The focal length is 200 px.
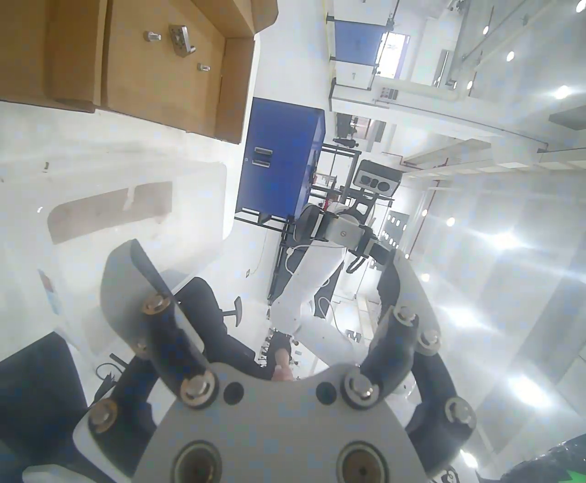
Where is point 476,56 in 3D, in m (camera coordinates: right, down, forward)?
(3.536, -3.320, 3.703)

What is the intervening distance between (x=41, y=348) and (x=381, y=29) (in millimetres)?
4845

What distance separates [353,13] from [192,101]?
4382mm

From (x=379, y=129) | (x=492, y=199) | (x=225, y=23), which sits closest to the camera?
(x=225, y=23)

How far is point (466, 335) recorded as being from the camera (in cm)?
319.6

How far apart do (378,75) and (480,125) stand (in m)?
1.90

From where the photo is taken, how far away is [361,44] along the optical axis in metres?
3.35

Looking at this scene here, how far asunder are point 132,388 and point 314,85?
4074 mm

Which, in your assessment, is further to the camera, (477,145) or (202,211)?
(477,145)

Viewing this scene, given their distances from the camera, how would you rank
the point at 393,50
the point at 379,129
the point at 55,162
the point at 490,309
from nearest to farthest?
the point at 55,162
the point at 490,309
the point at 393,50
the point at 379,129

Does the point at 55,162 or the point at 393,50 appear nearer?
the point at 55,162

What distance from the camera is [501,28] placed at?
3.40m

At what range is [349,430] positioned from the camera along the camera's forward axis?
0.05 m

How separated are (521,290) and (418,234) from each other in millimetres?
2600

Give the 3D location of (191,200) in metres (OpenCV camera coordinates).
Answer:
(-0.216, -0.094, 0.488)

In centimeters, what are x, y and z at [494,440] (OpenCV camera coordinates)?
(254.7, 240.8, 244.6)

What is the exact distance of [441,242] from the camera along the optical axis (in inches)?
169.21

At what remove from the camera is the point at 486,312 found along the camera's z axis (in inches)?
117.85

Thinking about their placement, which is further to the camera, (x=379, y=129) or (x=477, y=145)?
(x=379, y=129)

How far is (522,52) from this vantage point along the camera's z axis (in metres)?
3.23

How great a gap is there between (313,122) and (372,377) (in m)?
1.21

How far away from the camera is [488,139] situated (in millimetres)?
3162

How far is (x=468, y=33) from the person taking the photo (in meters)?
3.75
